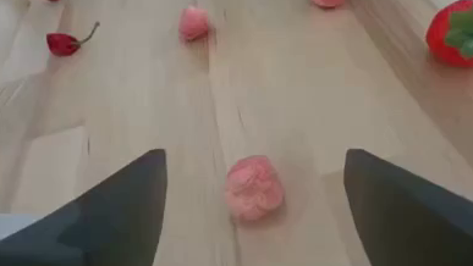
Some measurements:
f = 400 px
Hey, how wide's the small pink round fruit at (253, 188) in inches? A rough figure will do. 1 inch
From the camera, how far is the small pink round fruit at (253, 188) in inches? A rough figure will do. 8 inches
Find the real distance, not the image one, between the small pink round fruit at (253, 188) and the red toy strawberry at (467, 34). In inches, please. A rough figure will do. 5 inches
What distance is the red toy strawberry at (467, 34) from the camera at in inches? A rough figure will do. 8 inches
